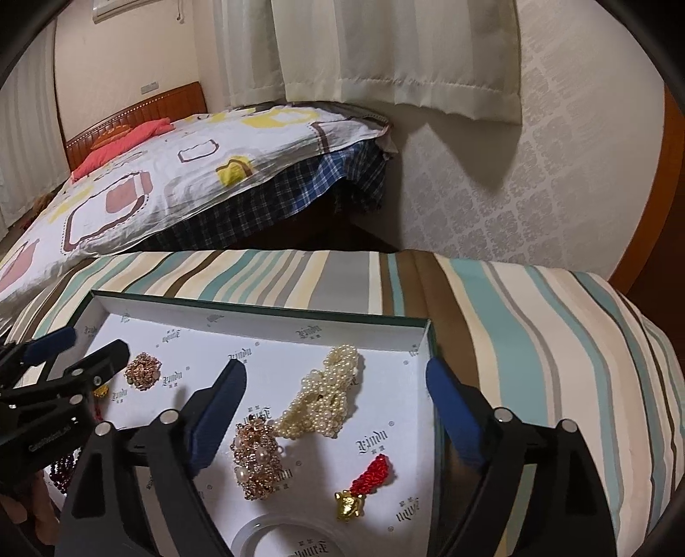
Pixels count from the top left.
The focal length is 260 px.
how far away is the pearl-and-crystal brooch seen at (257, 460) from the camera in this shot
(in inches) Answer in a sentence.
The pearl-and-crystal brooch seen at (257, 460) lies at roughly 4.7 in from the camera.

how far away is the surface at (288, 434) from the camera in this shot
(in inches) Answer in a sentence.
The surface at (288, 434) lies at roughly 5.3 in from the camera.

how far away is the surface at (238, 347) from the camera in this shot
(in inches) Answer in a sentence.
The surface at (238, 347) lies at roughly 7.2 in from the camera.

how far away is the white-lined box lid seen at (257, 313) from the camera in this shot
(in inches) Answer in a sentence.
The white-lined box lid seen at (257, 313) lies at roughly 6.7 in from the camera.

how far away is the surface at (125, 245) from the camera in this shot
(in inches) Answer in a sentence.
The surface at (125, 245) lies at roughly 15.8 in from the camera.

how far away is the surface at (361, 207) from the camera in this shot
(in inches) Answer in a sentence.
The surface at (361, 207) lies at roughly 33.8 in from the camera.

